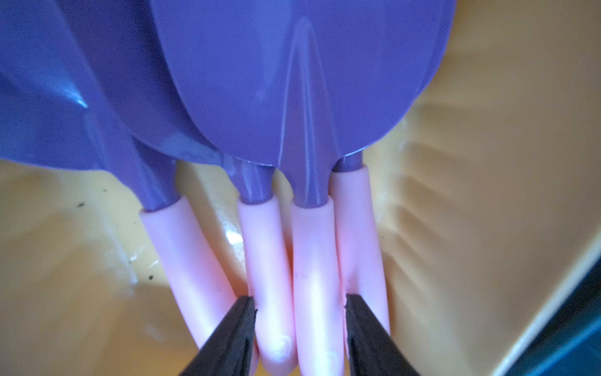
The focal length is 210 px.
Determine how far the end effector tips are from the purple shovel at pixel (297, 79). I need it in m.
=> approx. 0.087 m
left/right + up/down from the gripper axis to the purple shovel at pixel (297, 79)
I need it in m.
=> left by 0.001 m, then up by 0.087 m
